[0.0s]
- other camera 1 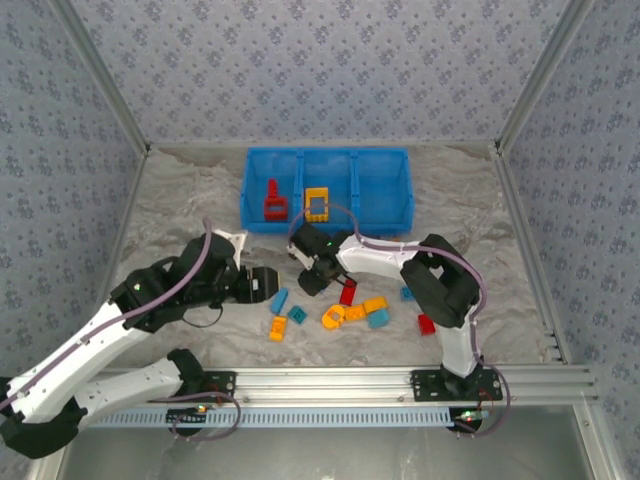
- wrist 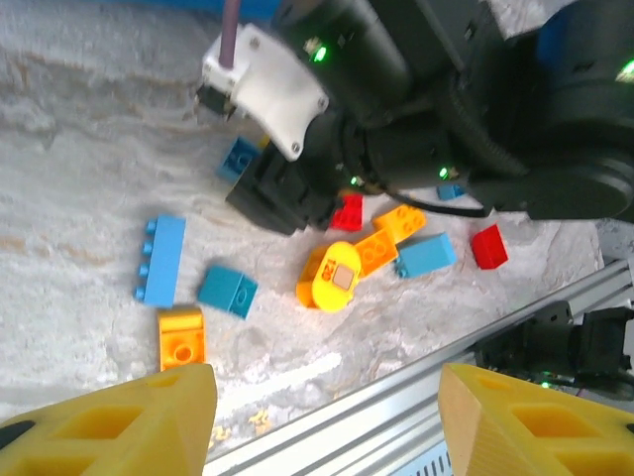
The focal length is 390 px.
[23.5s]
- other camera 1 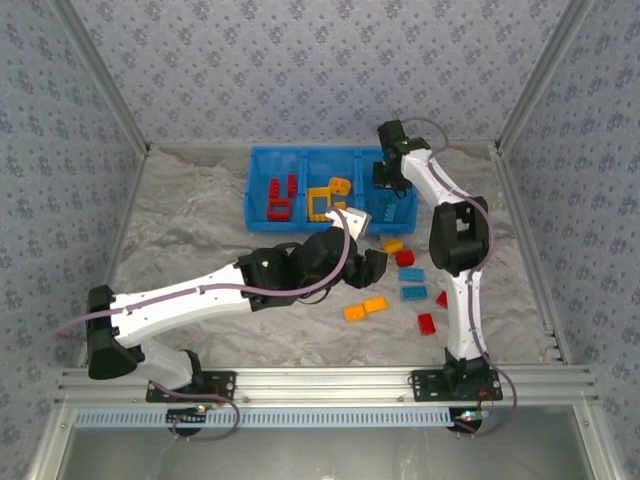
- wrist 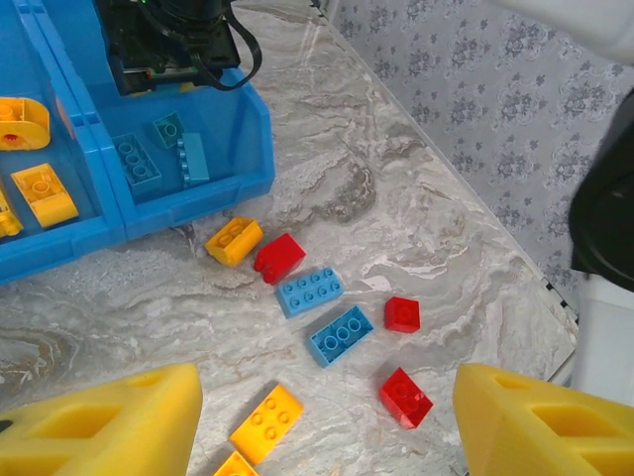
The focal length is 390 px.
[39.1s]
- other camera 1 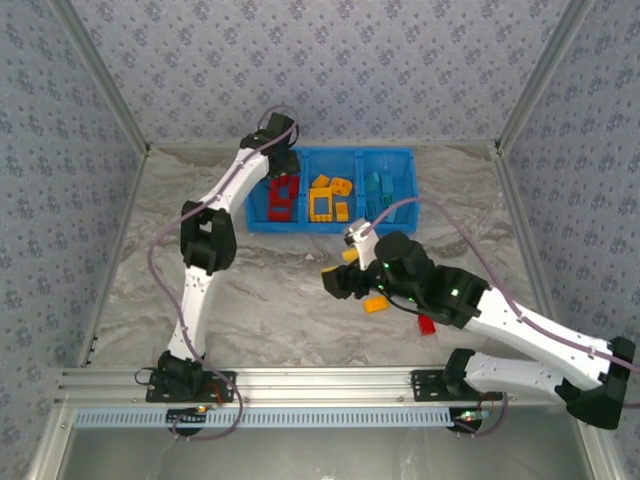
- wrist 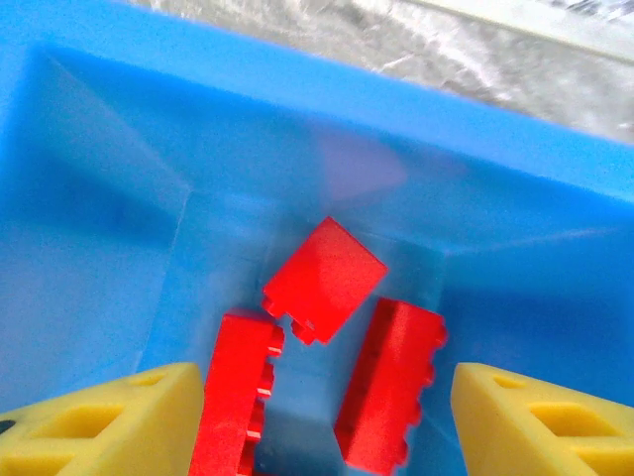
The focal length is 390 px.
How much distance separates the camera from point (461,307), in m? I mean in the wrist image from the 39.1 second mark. 0.162
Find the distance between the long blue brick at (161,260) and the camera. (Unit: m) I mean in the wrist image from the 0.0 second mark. 0.269
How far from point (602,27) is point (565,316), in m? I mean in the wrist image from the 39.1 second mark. 0.205
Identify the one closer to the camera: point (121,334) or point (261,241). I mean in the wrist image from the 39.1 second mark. point (121,334)
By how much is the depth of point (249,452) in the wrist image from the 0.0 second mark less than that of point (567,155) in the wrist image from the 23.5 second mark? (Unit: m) 0.210
